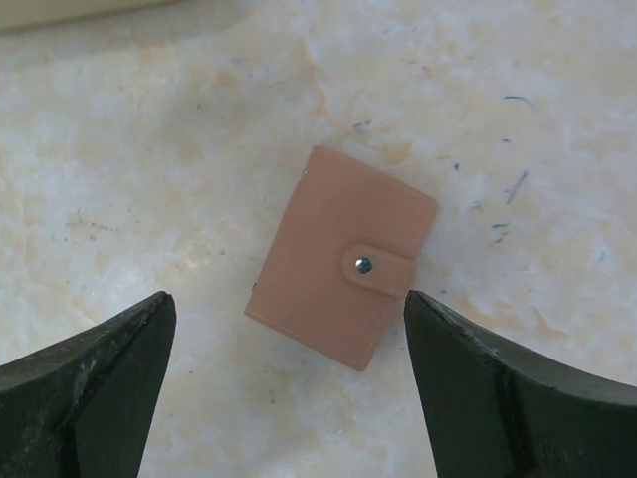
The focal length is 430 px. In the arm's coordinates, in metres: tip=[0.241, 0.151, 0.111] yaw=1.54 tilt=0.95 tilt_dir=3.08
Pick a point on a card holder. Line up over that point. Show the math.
Card holder: pixel (336, 274)
Going straight down, the gripper lands at: (284, 292)
Error right in the picture ~ 0.029 m
Error up in the picture ~ 0.010 m
Picture right, in the arm's axes = (cos(yaw), sin(yaw)) = (cos(1.54), sin(1.54)) = (0.031, 1.000)
Picture up, in the arm's axes = (-sin(yaw), cos(yaw)) = (-1.000, 0.031)
Move = error right * picture right + error up * picture up = 0.029 * (0.031, 1.000) + 0.010 * (-1.000, 0.031) = (-0.009, 0.029) m
Goal = tip + move = (0.241, 0.151) + (-0.009, 0.029) = (0.232, 0.180) m
Length of the move = sqrt((-0.009)**2 + 0.029**2) = 0.030 m
Lined up before moving (within 0.02 m)? 0.030 >= 0.02, so no
